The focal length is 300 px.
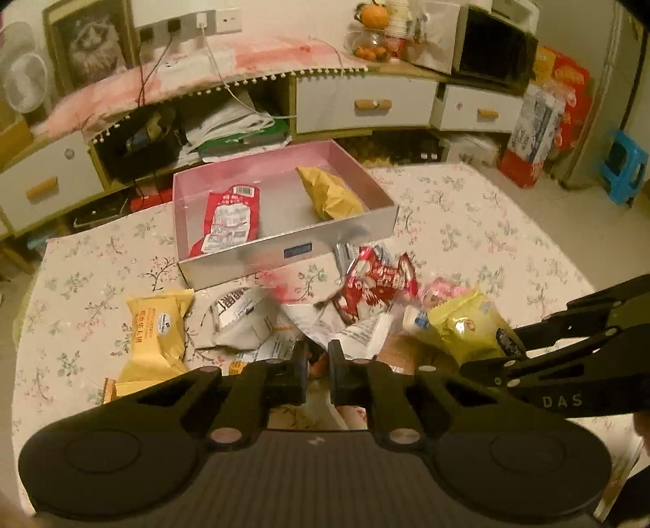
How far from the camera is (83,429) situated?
4.9cm

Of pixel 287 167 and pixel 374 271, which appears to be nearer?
pixel 374 271

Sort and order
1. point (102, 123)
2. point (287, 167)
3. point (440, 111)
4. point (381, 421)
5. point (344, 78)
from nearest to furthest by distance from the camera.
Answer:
point (381, 421)
point (287, 167)
point (102, 123)
point (344, 78)
point (440, 111)

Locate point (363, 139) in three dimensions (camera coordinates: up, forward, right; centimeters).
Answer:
(54.4, 109.6, 18.9)

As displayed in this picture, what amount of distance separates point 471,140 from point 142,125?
1.066m

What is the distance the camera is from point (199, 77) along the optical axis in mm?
575

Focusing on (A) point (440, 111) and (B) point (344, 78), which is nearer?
(B) point (344, 78)

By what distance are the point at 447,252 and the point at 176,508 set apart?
1.251ft

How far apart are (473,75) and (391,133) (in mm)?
412

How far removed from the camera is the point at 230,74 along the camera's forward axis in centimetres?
59.3

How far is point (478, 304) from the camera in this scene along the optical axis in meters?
0.191

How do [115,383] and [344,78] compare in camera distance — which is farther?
[344,78]

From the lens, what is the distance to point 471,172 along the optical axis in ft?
1.646

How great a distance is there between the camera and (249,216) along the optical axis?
377 mm

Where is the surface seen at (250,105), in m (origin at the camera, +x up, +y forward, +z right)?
(0.473, 0.725, -0.179)

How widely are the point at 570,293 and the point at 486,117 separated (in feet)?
2.923

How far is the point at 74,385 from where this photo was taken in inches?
8.76

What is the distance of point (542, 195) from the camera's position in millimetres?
1066

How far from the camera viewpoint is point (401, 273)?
0.293 m

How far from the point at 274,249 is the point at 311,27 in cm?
93.1

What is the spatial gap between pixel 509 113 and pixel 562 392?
127.2cm

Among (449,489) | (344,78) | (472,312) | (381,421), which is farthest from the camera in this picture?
(344,78)

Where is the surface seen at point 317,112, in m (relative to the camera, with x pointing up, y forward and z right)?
(0.456, 0.747, 0.005)
